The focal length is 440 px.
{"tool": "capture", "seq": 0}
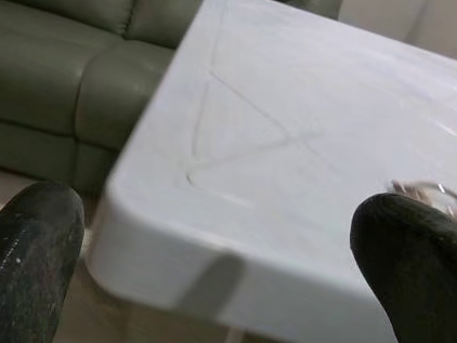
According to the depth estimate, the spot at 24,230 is 7.0cm from the camera.
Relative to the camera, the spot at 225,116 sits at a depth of 30.3cm.
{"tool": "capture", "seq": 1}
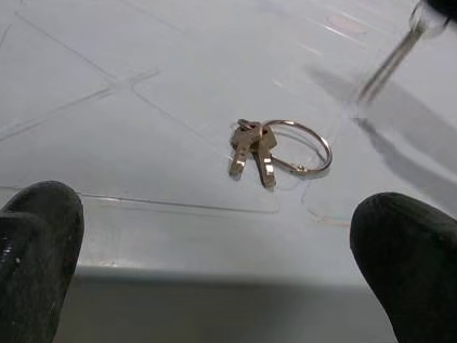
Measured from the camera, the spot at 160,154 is 20.5cm away.
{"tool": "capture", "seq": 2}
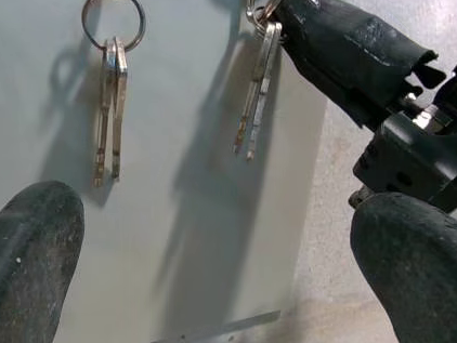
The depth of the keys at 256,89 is 19.6cm.
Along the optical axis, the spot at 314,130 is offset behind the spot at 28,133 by 8.1cm.
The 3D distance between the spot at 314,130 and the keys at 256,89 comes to 5.6cm.
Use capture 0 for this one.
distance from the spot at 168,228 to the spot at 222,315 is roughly 4.3cm
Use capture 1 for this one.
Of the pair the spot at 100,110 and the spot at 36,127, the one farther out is the spot at 100,110.
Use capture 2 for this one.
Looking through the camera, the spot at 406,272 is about 8.4cm away.
